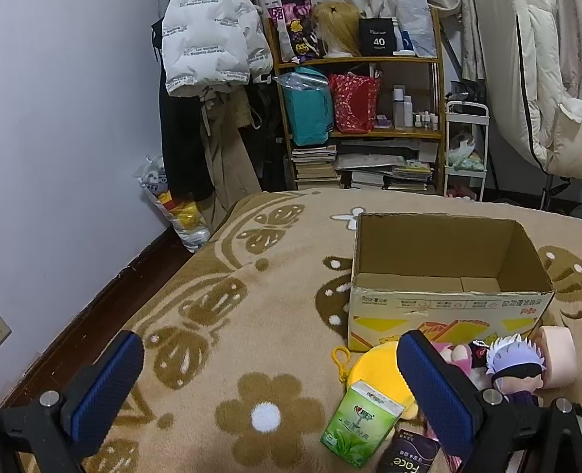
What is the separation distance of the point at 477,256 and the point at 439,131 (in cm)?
93.2

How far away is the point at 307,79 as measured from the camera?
1.083m

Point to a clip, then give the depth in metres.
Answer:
(342, 373), 0.318 metres

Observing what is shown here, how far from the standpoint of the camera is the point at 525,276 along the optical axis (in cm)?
30.3

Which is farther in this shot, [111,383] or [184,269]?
[184,269]

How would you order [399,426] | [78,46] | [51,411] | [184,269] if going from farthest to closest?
[78,46]
[184,269]
[399,426]
[51,411]

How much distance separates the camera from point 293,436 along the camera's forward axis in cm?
25.6

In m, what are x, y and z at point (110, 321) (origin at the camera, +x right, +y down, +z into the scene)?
(-0.755, 0.357, 1.060)

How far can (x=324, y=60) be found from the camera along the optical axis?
41.65 inches

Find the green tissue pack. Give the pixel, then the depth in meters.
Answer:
(362, 423), 0.216 meters

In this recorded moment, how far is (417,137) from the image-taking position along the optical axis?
1176 mm

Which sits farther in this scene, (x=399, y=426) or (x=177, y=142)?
(x=177, y=142)

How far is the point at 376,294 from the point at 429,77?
132.1 cm

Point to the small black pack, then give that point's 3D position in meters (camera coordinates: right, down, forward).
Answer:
(406, 464), at (0.110, 0.204, 0.199)

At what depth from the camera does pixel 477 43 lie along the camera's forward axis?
912 mm

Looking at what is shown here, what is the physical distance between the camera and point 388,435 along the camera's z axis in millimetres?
244

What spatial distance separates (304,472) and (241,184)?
119.4 cm

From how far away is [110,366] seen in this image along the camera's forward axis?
0.072 metres

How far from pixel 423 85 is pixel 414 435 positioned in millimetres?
1411

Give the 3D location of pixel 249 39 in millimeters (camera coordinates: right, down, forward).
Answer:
(-139, -721, 915)
